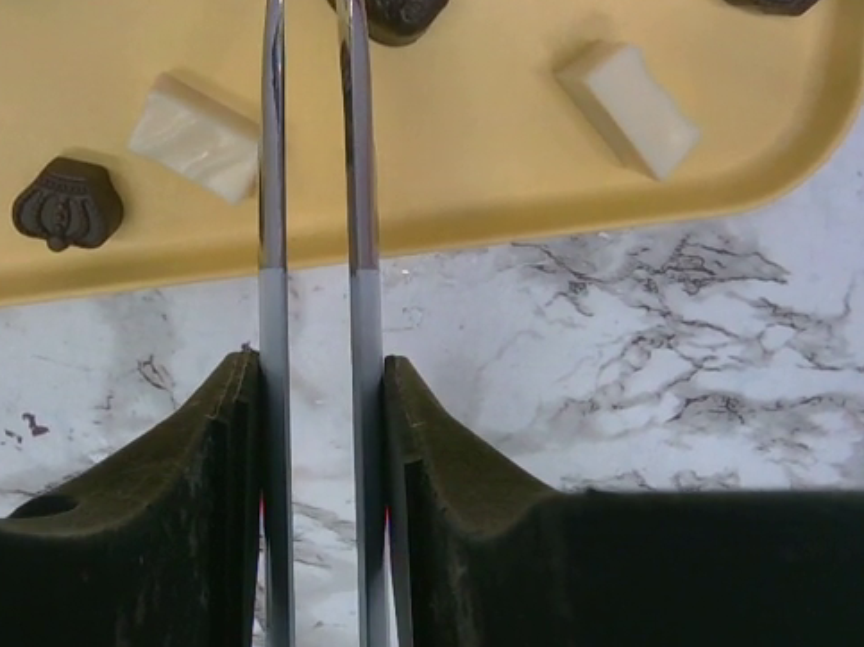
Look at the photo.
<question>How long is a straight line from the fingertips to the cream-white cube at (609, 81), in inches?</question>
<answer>Approximately 4.0 inches</answer>
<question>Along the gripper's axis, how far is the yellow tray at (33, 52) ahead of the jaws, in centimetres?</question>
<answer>Approximately 8.5 centimetres</answer>
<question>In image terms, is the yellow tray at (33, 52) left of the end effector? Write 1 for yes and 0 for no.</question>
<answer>1</answer>
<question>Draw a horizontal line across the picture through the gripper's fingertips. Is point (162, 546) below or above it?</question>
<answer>Below</answer>
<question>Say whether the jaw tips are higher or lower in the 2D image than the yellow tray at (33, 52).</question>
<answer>Lower</answer>
